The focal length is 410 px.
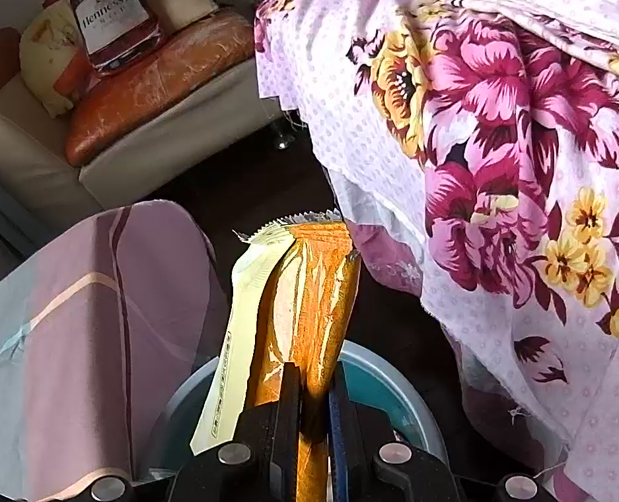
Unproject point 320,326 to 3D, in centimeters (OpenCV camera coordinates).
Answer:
(0.3, 2.0, 10.4)

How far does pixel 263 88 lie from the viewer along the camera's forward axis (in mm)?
695

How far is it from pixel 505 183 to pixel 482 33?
12.8cm

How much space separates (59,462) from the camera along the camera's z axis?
0.242 meters

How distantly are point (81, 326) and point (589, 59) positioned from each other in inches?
17.58

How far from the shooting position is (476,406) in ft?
1.293

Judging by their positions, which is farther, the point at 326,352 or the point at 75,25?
the point at 75,25

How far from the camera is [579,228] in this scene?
0.166 meters

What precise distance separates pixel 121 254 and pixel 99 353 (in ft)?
0.551

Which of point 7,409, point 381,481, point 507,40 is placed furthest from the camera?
point 7,409

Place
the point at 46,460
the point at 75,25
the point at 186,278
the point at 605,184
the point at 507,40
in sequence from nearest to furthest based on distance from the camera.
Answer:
the point at 605,184
the point at 507,40
the point at 46,460
the point at 186,278
the point at 75,25

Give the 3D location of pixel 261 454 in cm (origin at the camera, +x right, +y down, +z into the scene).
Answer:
(-1.0, 4.2, 7.7)

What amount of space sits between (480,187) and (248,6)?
1623 millimetres

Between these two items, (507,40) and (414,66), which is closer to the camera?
(507,40)

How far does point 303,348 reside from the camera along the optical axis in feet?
0.356

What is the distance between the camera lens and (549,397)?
19.1 cm

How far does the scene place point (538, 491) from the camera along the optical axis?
2.30 inches

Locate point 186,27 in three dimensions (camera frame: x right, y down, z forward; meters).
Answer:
(-0.412, -0.761, 1.182)

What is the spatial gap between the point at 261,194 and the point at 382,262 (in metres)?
0.703

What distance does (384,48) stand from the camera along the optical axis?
29.9 cm

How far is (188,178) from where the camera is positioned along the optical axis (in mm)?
1347

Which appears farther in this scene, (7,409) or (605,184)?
(7,409)

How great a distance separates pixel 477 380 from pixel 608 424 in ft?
0.757
